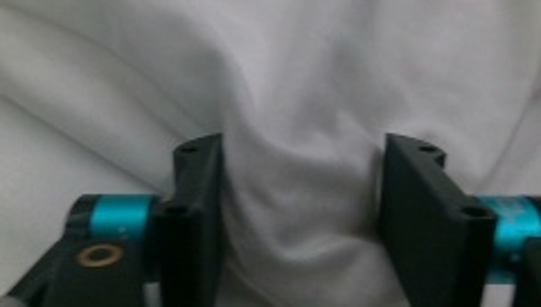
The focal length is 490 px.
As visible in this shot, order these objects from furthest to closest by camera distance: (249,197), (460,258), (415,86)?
(415,86) > (249,197) > (460,258)

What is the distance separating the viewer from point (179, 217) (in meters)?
0.07

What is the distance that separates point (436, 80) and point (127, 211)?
0.09 metres

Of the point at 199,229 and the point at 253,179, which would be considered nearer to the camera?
the point at 199,229

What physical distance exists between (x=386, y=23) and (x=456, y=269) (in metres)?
0.09

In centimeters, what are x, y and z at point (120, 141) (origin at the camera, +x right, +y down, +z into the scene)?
(-3.2, -0.3, 10.3)

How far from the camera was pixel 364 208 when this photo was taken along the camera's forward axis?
0.10 m

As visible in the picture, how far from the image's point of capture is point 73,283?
0.06 meters

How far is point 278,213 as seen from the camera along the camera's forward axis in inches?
3.78

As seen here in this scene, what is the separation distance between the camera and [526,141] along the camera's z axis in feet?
0.41

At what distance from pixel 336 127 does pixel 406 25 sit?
0.05 metres

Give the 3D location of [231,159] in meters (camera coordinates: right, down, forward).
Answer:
(-0.008, 0.001, 0.097)

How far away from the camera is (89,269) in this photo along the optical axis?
6.5 centimetres

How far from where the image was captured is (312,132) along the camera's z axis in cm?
10.5

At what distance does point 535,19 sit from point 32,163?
0.15 meters

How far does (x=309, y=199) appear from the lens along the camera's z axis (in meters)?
0.10

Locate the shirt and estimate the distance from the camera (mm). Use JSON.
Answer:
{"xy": [296, 240], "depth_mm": 96}
